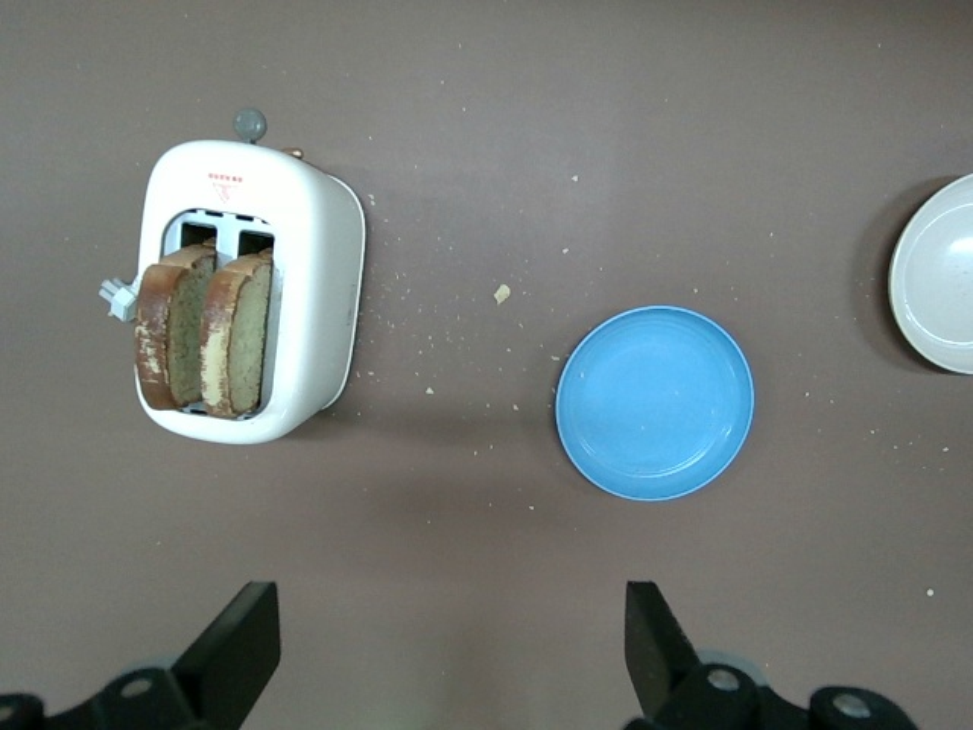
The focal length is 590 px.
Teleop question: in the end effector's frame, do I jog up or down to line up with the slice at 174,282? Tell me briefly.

Shift up.

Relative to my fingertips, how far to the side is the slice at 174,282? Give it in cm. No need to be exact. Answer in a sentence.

In the left-right direction, the slice at 174,282 is displaced from the claw by 19 cm left.

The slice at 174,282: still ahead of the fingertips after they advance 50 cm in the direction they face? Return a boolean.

False

